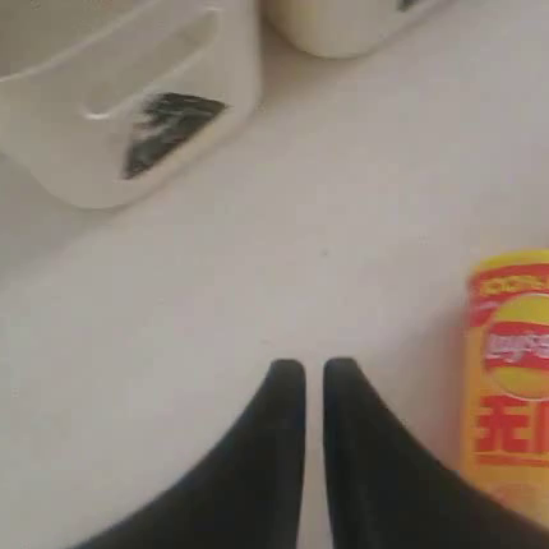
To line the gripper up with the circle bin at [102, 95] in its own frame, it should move 10 cm to the left and 5 cm up.
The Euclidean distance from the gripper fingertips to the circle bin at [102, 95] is 23 cm.
